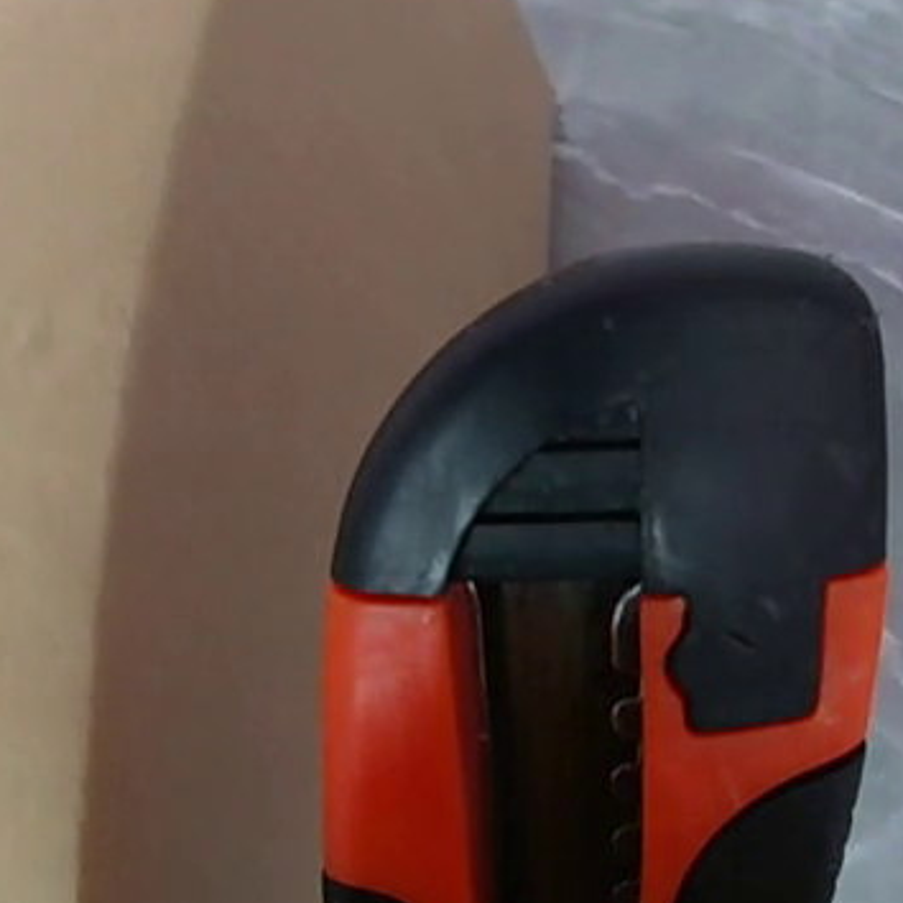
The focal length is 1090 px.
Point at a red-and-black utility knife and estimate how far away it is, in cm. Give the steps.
Position in the image: (605, 613)
Edge pixels: (329, 753), (862, 759)
Apparent span = √((862 - 329)² + (759 - 753)²) = 533 px
Actual span ≈ 3.6 cm
Distance from the camera = focal length · actual span / apparent span = 1090 · 3.6 / 533 = 7.4 cm
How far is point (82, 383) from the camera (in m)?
0.09
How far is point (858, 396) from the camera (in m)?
0.07
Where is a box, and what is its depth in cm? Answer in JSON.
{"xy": [103, 128], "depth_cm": 9.4}
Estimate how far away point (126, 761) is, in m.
0.09
